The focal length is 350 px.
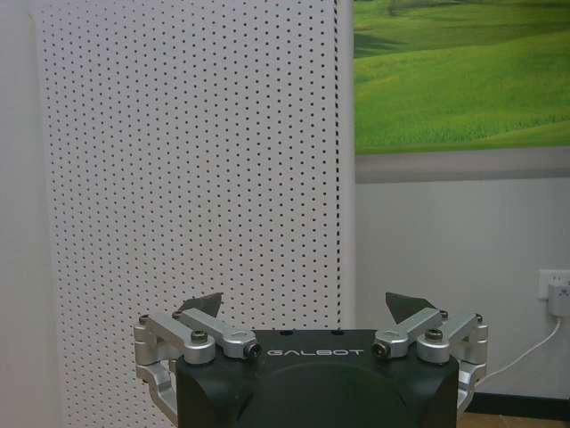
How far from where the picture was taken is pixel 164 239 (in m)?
0.588

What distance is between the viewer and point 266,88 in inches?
21.16

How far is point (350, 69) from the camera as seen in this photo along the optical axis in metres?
0.538

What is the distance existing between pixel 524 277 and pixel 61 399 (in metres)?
1.160

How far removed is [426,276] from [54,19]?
1057mm

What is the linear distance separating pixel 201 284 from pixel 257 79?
13.42 inches

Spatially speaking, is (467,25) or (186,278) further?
(467,25)

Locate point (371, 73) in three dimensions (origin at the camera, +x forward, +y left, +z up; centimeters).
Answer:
(101.5, -25.2, 42.4)

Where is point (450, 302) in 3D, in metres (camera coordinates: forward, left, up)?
(1.029, -0.487, -0.247)

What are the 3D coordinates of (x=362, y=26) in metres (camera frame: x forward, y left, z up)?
(1.007, -0.225, 0.559)

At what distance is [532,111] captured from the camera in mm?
946

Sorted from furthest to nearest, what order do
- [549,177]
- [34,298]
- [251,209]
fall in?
[549,177]
[34,298]
[251,209]

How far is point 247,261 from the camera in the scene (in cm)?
56.5

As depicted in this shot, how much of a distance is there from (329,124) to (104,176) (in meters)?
0.390

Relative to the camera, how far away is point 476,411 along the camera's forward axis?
103.2cm

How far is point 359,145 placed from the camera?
1040mm

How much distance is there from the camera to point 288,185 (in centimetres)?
54.3

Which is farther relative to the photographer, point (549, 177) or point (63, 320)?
point (549, 177)

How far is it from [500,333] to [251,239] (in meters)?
0.869

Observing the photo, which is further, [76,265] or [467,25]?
[467,25]

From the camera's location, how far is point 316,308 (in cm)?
55.2

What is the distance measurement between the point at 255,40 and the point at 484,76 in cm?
74.5

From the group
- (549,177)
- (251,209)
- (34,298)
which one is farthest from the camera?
(549,177)
